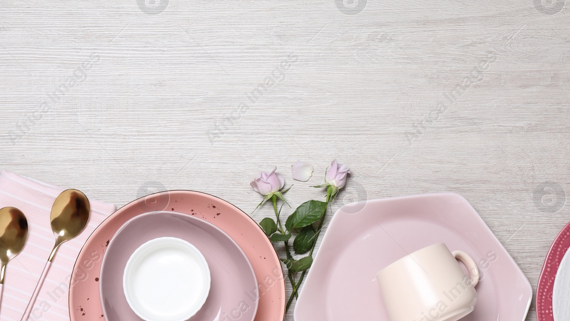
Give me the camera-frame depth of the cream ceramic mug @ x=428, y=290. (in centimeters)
~61 centimeters
